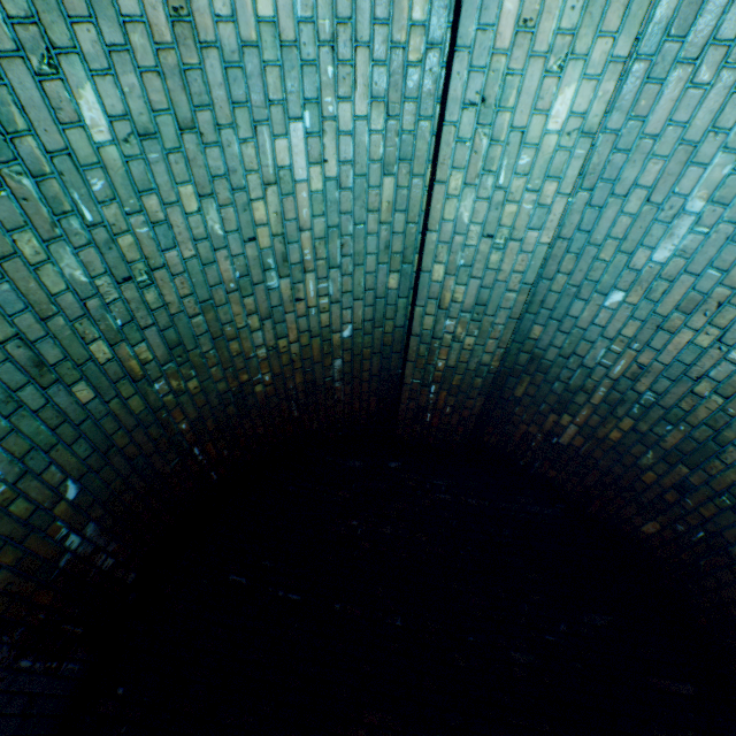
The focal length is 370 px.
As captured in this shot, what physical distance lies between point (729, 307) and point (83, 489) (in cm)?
398

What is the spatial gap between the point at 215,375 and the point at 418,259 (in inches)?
69.4

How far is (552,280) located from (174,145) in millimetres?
2488

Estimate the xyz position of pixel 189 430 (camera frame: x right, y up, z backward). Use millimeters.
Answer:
(-1395, -489, -2871)

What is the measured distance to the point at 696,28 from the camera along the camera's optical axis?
5.47 feet

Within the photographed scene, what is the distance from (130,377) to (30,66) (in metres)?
1.49

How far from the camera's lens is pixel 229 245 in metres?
2.26

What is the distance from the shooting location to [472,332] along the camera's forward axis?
3035mm

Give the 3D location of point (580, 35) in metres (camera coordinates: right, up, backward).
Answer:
(0.98, 1.54, -1.71)

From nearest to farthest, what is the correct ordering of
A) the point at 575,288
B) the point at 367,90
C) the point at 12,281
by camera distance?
the point at 12,281 < the point at 367,90 < the point at 575,288

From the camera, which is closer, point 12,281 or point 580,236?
point 12,281

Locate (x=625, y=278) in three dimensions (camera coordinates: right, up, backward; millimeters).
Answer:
(1701, 590, -2436)

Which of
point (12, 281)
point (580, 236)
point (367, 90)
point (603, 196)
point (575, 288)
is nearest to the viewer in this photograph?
point (12, 281)

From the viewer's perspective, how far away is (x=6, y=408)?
67.3 inches

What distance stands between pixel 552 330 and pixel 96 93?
3067mm

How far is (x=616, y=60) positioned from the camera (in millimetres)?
1745

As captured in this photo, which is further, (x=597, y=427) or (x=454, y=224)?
(x=597, y=427)

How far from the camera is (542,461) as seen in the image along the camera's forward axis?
12.7 ft

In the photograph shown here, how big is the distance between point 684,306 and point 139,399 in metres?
3.51

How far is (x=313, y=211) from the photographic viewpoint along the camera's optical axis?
2.37 metres

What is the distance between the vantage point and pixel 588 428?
3.26 meters

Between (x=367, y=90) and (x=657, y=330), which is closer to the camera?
(x=367, y=90)

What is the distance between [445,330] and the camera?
307cm
